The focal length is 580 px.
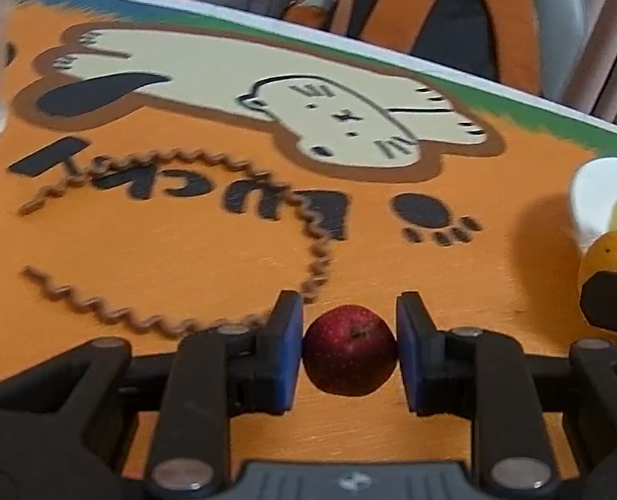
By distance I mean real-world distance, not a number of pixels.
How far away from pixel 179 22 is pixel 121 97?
141 mm

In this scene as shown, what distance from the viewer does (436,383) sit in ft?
0.343

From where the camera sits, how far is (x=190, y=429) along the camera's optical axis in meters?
0.074

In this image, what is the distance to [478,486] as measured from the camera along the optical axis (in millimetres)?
63

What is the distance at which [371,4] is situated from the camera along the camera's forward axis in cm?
68.4

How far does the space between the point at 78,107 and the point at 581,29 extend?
717 mm

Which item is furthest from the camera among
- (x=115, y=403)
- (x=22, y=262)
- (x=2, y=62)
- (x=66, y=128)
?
(x=66, y=128)

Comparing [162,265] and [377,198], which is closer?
[162,265]

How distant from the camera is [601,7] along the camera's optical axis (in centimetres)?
136.1

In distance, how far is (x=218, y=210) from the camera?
0.932ft

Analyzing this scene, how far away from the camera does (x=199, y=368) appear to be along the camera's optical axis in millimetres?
90

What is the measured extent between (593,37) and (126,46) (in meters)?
1.480

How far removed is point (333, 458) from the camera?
200 millimetres

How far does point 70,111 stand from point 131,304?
0.150m

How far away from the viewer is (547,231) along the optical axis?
13.41 inches

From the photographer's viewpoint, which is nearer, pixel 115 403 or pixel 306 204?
pixel 115 403

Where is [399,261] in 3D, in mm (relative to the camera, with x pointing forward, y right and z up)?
(288, 45, -6)

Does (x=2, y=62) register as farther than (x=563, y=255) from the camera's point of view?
No

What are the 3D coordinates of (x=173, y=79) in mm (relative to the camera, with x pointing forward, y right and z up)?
(372, -93, 113)

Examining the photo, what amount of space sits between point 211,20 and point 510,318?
1.145 feet

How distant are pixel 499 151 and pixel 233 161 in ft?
0.676

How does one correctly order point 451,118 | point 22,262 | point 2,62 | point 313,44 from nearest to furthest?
point 22,262
point 2,62
point 451,118
point 313,44

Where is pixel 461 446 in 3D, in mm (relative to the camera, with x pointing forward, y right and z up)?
(214, 59, -79)
